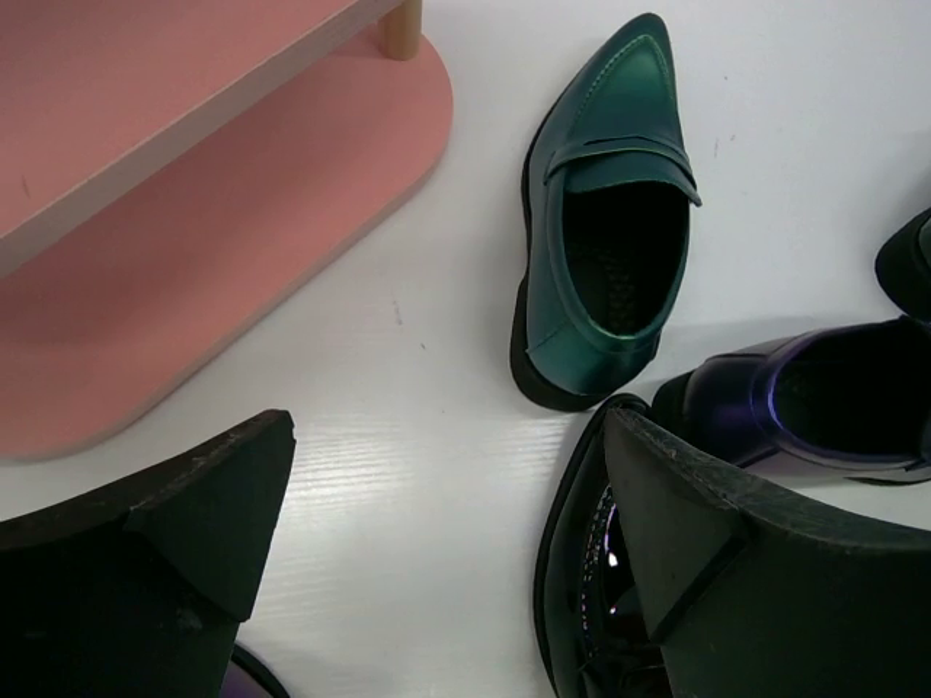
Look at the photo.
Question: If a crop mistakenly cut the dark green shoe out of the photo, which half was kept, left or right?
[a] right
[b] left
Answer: [b] left

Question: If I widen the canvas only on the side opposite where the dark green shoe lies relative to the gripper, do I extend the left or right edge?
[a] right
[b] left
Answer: [b] left

